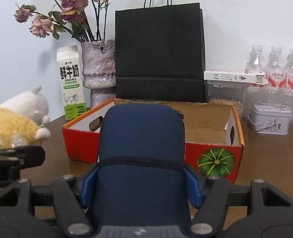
Input: In this picture, how far from the camera is the navy case seen at (141, 140), in inches?
Output: 5.5 inches
Input: In this picture, how far from the camera is the worktop seen at (281, 176), in inches?
Output: 12.2 inches
Input: In this picture, how far from the camera is the orange box seen at (221, 155), in inches?
Output: 11.8 inches
Input: In this picture, how far from the camera is pixel (100, 91), in inches?
Output: 25.3 inches
Input: In this picture, how far from the camera is pixel (208, 0), in inches?
Output: 21.5 inches
Input: In this picture, how far from the camera is pixel (261, 36), in inches?
Output: 20.8 inches
Input: Need the closer of pixel (30, 148) and pixel (95, 214) to the camera.
Output: pixel (95, 214)
